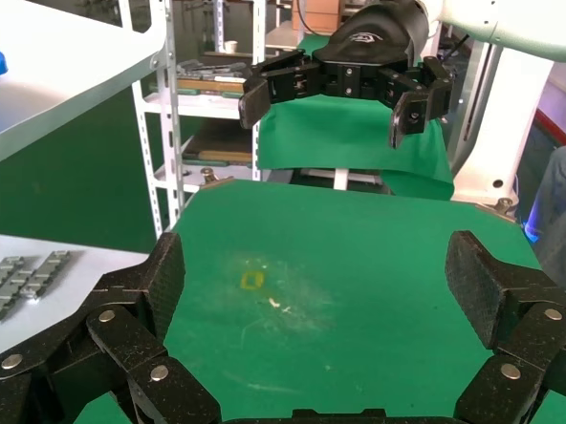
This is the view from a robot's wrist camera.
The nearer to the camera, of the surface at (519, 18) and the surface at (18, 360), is the surface at (18, 360).
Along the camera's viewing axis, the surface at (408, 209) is 746 millimeters out.
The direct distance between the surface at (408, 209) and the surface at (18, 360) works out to 714 millimeters.
